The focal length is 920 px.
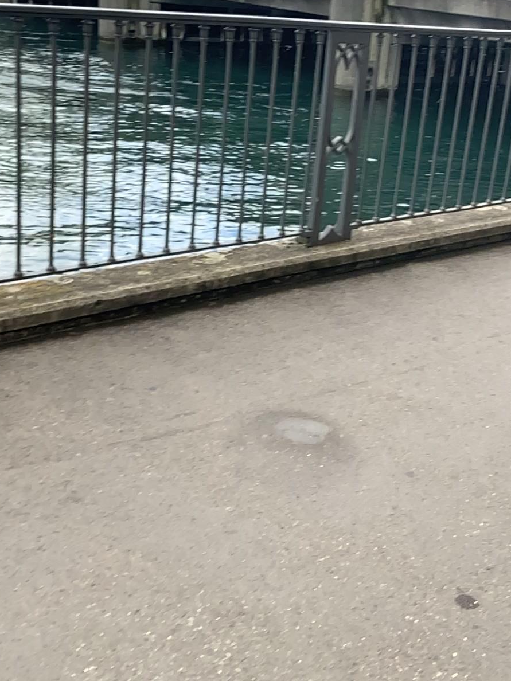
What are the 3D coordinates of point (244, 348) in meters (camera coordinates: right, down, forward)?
(-0.04, 0.03, 3.39)

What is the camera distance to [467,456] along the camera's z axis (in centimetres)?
279

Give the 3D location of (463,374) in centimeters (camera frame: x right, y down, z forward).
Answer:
(76, 12, 334)

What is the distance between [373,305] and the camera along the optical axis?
3.90 metres

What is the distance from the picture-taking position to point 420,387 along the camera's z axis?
10.5ft

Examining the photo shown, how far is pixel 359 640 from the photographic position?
2.00 m

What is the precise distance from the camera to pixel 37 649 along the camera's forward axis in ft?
6.31

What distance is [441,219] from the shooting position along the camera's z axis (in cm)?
474

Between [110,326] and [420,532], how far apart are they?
1.55m

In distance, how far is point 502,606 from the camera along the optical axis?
6.99 ft

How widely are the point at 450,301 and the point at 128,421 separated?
1.77 m

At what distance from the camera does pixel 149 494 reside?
2463mm

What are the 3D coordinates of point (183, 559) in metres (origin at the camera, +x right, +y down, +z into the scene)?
(-0.17, 0.51, 2.22)

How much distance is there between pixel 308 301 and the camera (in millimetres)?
3896

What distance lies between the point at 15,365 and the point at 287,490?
43.5 inches
